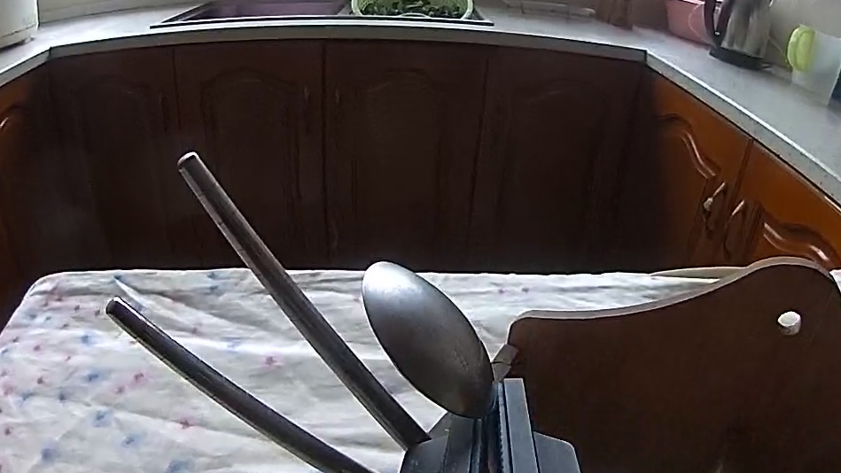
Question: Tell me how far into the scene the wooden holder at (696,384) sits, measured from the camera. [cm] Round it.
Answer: The camera is 14 cm from the wooden holder at (696,384).

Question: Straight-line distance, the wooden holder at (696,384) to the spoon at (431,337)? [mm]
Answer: About 82 mm.

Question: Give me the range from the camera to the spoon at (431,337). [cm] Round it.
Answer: Roughly 10 cm from the viewpoint.

